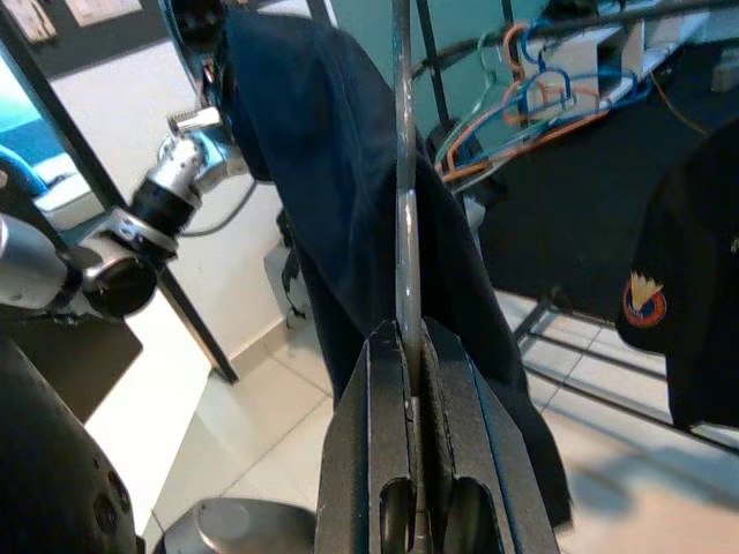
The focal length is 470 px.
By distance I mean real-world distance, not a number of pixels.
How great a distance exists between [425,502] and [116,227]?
41.9cm

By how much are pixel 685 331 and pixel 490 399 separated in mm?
637

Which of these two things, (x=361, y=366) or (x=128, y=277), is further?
(x=128, y=277)

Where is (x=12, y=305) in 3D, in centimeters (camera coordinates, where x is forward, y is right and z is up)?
(35.1, -27.2, -2.5)

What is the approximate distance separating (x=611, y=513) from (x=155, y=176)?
0.943 meters

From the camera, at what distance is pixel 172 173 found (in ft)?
1.333

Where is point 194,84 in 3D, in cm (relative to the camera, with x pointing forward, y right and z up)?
(37.1, -14.0, 15.1)

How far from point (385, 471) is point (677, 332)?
25.95 inches

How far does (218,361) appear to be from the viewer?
1449mm

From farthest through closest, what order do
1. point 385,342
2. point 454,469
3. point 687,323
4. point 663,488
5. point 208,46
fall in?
point 663,488
point 687,323
point 208,46
point 385,342
point 454,469

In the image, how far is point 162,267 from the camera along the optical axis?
0.432 m

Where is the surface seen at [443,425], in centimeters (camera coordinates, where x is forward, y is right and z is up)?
(7.2, 1.2, -2.4)

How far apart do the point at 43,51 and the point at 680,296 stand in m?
1.204

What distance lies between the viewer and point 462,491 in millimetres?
65

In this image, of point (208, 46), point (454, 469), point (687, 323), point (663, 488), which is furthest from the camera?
point (663, 488)

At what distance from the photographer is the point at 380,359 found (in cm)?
8.4

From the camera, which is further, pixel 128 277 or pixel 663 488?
pixel 663 488

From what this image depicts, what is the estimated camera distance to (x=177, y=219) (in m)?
0.424

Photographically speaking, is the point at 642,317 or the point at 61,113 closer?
the point at 642,317

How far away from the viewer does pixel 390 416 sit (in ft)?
0.239

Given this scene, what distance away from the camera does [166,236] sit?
1.396 feet

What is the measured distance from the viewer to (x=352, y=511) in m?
0.063
